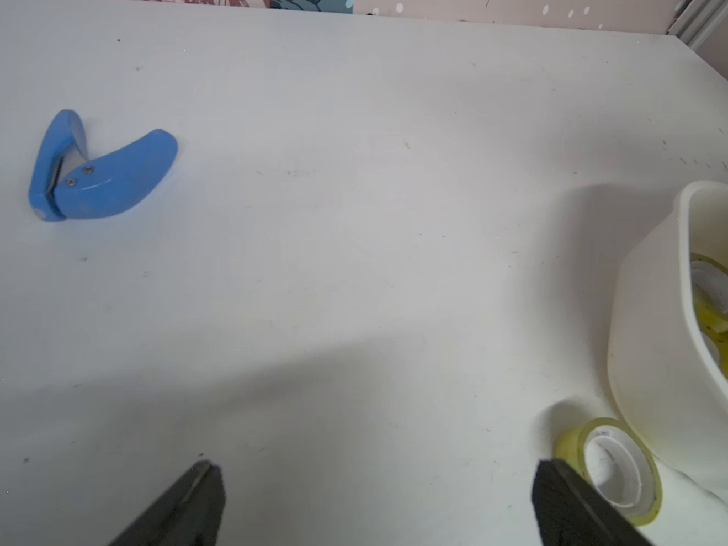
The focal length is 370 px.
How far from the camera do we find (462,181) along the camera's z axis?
0.884ft

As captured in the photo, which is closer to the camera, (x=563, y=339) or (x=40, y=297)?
(x=40, y=297)

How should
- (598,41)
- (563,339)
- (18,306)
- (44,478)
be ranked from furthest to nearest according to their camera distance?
(598,41), (563,339), (18,306), (44,478)

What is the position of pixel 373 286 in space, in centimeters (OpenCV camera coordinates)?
(0.6, 0.7, 20.9)

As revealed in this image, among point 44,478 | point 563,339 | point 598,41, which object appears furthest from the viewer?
point 598,41

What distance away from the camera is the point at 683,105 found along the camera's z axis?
0.42m

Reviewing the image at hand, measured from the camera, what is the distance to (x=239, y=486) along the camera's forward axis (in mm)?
151

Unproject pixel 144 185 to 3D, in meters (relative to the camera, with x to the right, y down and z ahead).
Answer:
(-0.115, -0.044, 0.201)

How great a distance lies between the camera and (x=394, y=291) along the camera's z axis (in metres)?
0.21

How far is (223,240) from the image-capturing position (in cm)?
20.5

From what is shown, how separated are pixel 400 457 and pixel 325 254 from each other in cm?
10.6

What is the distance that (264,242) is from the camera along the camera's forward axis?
209mm

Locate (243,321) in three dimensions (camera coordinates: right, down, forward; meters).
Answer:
(-0.058, 0.022, 0.184)

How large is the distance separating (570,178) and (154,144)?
0.981 ft

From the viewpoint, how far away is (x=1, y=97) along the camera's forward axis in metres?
0.22

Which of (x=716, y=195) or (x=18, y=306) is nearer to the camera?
(x=18, y=306)

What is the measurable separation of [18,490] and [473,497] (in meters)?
0.17

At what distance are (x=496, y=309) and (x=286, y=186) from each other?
146 mm

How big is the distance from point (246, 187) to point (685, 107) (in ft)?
1.68

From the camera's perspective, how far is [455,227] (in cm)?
24.5

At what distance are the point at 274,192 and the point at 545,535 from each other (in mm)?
200

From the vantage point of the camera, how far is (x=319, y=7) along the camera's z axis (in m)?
0.39
